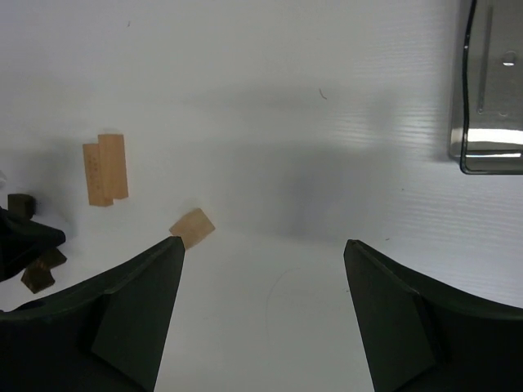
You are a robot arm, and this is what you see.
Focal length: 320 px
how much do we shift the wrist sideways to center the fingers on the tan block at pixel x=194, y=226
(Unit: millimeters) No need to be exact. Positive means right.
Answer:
-70
